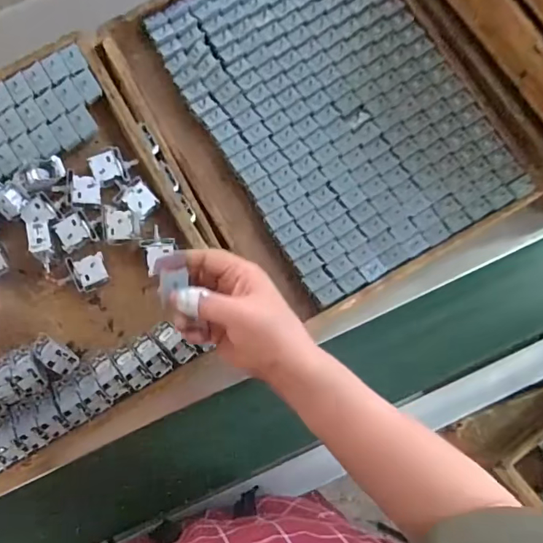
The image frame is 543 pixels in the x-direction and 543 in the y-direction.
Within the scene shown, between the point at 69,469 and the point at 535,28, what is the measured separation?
2.625ft

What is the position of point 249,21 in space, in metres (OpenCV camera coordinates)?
(-0.040, -0.338, 0.693)

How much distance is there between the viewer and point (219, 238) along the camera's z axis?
0.59 metres

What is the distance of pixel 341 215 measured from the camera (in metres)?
0.64

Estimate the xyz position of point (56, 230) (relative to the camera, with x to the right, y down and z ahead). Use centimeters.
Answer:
(-23.7, -4.5, 47.7)

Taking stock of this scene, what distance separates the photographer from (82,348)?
0.49 metres

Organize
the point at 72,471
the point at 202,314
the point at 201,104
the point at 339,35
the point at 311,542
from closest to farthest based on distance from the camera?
1. the point at 311,542
2. the point at 202,314
3. the point at 72,471
4. the point at 201,104
5. the point at 339,35

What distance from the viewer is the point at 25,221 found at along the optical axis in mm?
467

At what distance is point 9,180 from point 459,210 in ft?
1.82

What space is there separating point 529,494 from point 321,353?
17.52 inches

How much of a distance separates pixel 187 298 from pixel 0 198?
0.854 feet

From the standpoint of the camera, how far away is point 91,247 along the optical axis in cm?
51.3

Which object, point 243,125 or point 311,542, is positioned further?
point 243,125

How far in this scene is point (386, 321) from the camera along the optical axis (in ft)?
2.10

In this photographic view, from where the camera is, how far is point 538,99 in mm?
698

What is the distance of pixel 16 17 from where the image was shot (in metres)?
0.59

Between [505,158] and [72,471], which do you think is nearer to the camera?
[72,471]

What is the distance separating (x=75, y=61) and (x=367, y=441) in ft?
1.62

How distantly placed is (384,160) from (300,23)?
8.87 inches

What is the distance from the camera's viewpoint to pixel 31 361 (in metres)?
0.42

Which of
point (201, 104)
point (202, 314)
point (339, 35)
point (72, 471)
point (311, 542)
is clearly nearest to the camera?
point (311, 542)

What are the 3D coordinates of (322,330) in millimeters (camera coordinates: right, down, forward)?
(59, 78, 594)

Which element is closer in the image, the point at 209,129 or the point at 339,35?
the point at 209,129
